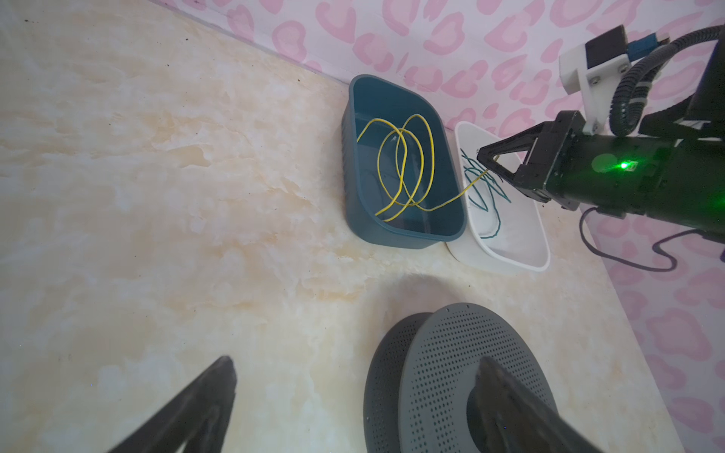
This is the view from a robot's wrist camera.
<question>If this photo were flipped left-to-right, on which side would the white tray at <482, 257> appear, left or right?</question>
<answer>Left.</answer>
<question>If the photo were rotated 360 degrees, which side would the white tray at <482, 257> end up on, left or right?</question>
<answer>Right.</answer>
